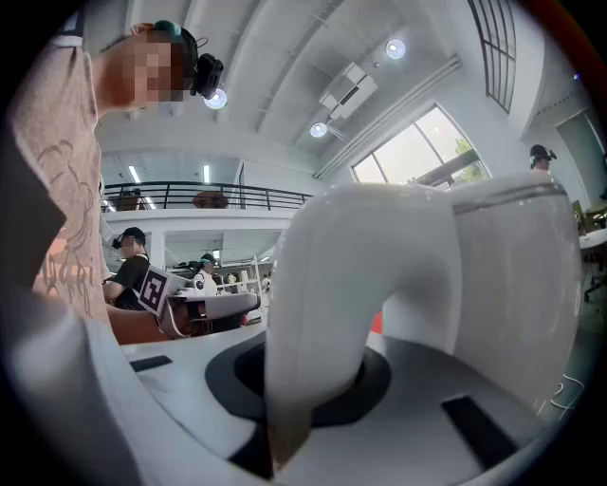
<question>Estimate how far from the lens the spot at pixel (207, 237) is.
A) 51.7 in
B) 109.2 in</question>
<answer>B</answer>
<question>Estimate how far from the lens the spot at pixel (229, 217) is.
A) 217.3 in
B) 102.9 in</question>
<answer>B</answer>
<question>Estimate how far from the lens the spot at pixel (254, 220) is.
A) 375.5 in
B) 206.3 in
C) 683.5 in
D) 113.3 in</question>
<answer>D</answer>
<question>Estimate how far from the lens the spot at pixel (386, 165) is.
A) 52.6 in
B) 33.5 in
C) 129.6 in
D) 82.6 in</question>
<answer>C</answer>
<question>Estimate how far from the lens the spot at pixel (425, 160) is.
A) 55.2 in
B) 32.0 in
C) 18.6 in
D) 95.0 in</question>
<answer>D</answer>
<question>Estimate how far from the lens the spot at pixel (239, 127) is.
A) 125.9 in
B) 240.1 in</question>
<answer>A</answer>
